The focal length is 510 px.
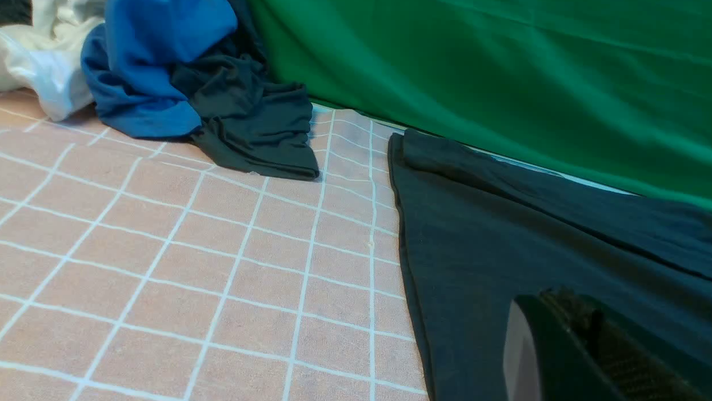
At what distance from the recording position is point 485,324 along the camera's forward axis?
1.171 feet

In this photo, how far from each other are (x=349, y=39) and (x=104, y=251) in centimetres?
40.0

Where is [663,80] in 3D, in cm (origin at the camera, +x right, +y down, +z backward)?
(37.8, -14.7, -63.9)

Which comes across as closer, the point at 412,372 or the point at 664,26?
the point at 412,372

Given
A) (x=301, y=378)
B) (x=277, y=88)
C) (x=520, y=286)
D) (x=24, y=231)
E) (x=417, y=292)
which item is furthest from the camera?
(x=277, y=88)

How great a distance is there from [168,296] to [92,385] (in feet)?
0.229

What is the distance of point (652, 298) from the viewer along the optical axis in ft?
1.499

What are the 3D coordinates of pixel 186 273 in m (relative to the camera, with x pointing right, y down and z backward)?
(-0.106, 0.045, -0.323)

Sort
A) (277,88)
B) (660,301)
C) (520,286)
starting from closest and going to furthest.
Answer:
(520,286)
(660,301)
(277,88)

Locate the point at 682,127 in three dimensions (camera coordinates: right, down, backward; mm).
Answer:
(417, -94, -664)

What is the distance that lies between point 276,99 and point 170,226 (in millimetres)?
253

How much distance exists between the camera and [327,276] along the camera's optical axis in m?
0.360

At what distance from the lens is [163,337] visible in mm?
276

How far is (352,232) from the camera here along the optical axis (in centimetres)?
41.6

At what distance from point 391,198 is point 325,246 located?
11.6 cm

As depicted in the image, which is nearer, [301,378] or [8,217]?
[301,378]

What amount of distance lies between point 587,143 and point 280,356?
0.541 m

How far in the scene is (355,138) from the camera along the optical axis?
0.578 m

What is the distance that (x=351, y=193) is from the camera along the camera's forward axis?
46.9 centimetres

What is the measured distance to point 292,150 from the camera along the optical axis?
0.502 meters

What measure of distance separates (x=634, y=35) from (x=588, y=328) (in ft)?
2.062

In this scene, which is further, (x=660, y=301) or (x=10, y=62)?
(x=660, y=301)

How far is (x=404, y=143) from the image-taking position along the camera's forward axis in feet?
1.898
